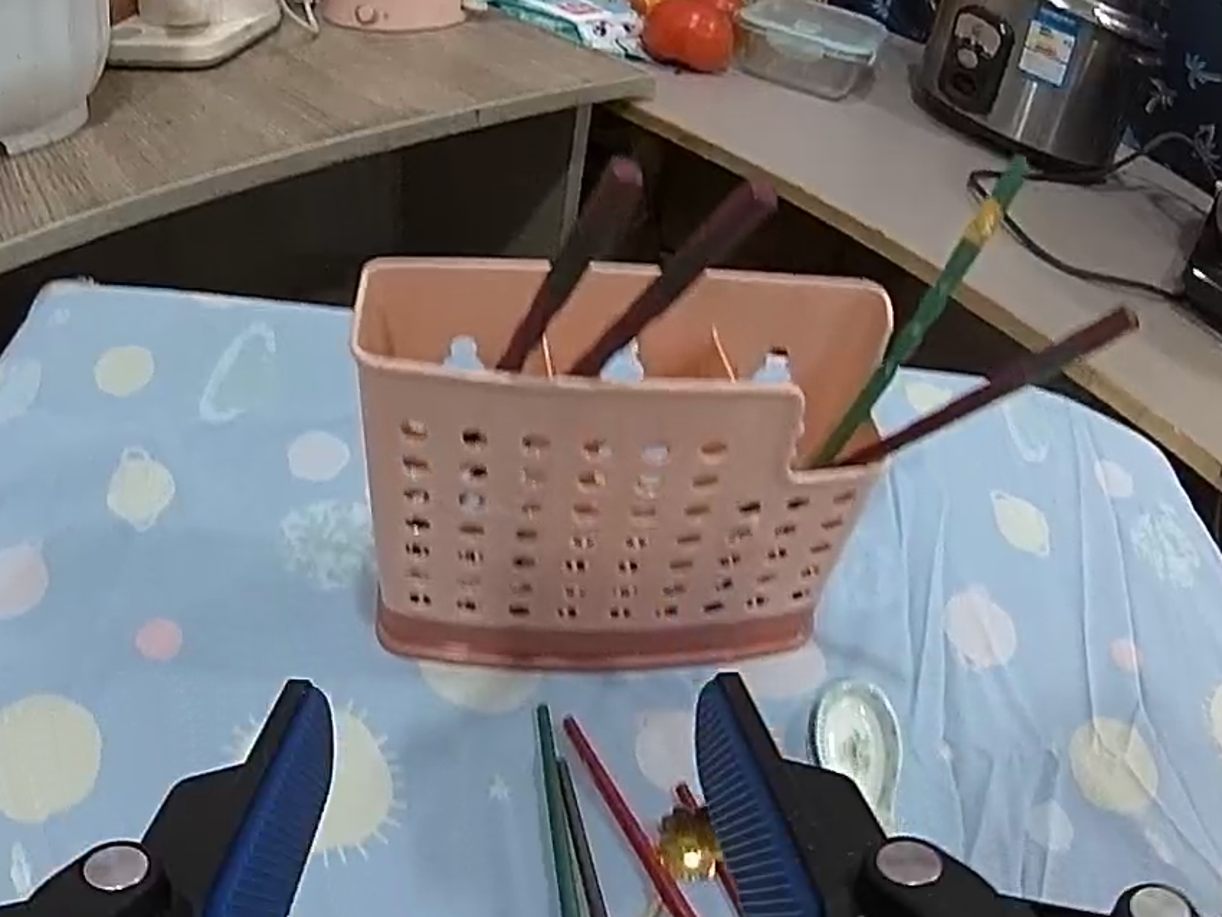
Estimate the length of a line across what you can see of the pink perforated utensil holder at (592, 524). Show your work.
True size ≈ 17.7 cm
Edges: (365, 458), (877, 477)
Apparent size = √((877 − 365)² + (477 − 458)²) = 512 px
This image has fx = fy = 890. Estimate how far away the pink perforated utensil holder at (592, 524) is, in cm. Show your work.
Depth = focal length × true size / apparent size = 890 × 17.7 / 512 = 30.8 cm
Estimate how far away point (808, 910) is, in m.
0.073
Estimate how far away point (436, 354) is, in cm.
32.3
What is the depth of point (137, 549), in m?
0.372
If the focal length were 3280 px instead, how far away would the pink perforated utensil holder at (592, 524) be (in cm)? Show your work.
Depth = focal length × true size / apparent size = 3280 × 17.7 / 512 = 113.4 cm
